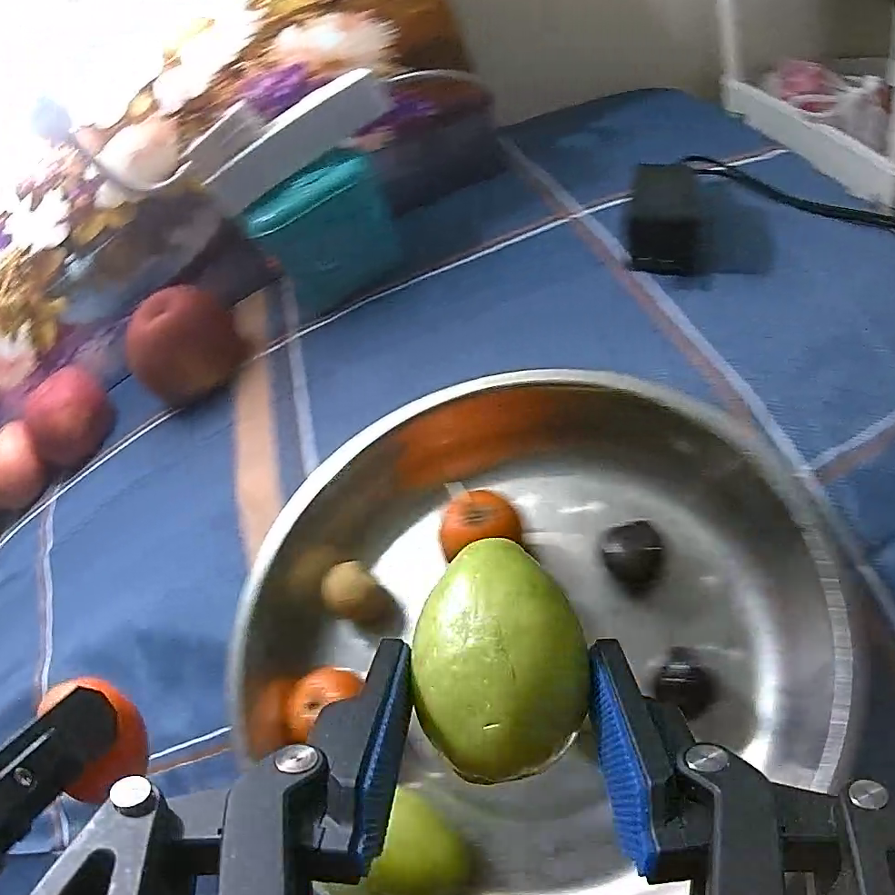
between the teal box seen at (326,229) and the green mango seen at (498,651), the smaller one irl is the green mango.
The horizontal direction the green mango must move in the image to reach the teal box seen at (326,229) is left.
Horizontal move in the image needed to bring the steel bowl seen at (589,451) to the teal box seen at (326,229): left.
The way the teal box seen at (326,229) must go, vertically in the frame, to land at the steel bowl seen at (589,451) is down.
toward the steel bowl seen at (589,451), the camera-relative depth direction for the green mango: farther
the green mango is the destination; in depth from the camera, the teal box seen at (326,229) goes closer
